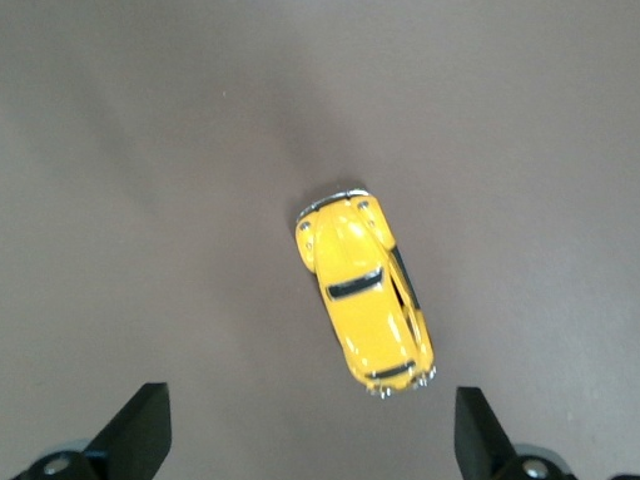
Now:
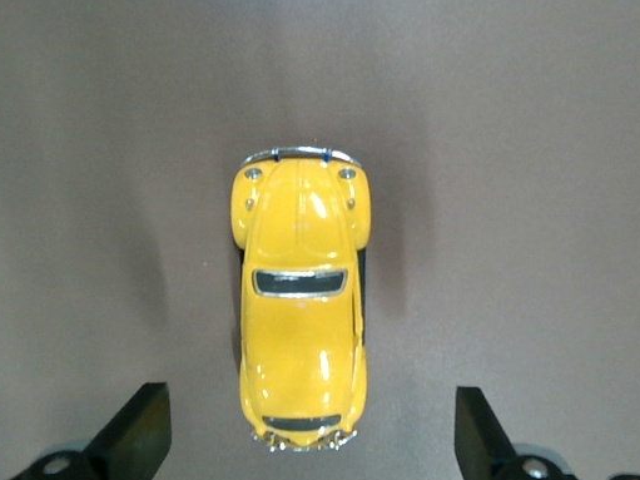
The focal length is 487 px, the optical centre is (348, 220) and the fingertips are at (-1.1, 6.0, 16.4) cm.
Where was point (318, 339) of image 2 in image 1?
[381, 316]
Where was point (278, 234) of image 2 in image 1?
[332, 258]
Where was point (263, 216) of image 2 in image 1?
[319, 249]
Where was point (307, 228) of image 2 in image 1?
[348, 248]
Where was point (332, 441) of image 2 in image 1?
[421, 379]
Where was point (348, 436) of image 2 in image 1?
[431, 373]
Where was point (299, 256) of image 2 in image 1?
[350, 268]
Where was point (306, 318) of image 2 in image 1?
[367, 306]
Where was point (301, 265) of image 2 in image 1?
[353, 273]
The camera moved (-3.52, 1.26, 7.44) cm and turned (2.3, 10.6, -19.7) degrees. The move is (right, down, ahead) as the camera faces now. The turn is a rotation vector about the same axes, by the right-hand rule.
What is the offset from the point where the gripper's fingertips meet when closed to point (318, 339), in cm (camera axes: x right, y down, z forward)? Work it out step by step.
In image 1: (381, 316)
Lens distortion: small
With the camera's turn undone = (381, 316) rotated by (-2.3, -10.6, 19.7) degrees = (254, 327)
Shift in x = 254 - 318 = -64 px
Pixels from centre = 254 - 348 = -94 px
Depth = (focal length * move right - pixels from centre * move ahead) / shift = (487 * (-3.52) - (-94) * 7.44) / (-64) = (-1714.24 - (-699.36)) / (-64) = -1014.88 / (-64) = 15.9 cm
Right of the camera = (x - centre x) * depth / focal length = (318 - 348) * 15.9 / 487 = -1.0 cm
Down from the camera = (y - centre y) * depth / focal length = (339 - 220) * 15.9 / 487 = 3.9 cm
From the fingertips = (right, down, depth) - fingertips = (-1.0, 3.9, 15.9) - (-1.1, 6.0, 16.4) = (0.1, -2.1, -0.5) cm
Is that point where the fingertips would close? no
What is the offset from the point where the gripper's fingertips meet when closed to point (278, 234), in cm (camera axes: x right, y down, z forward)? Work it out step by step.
In image 1: (332, 258)
Lens distortion: small
With the camera's turn undone = (332, 258) rotated by (-2.3, -10.6, 19.7) degrees = (226, 255)
Shift in x = 226 - 278 = -52 px
Pixels from centre = 226 - 348 = -122 px
Depth = (focal length * move right - pixels from centre * move ahead) / shift = (487 * (-3.52) - (-122) * 7.44) / (-52) = (-1714.24 - (-907.68)) / (-52) = -806.56 / (-52) = 15.5 cm
Right of the camera = (x - centre x) * depth / focal length = (278 - 348) * 15.5 / 487 = -2.2 cm
Down from the camera = (y - centre y) * depth / focal length = (234 - 220) * 15.5 / 487 = 0.4 cm
From the fingertips = (right, down, depth) - fingertips = (-2.2, 0.4, 15.5) - (-1.1, 6.0, 16.4) = (-1.1, -5.6, -0.9) cm
Is that point where the fingertips would close? no
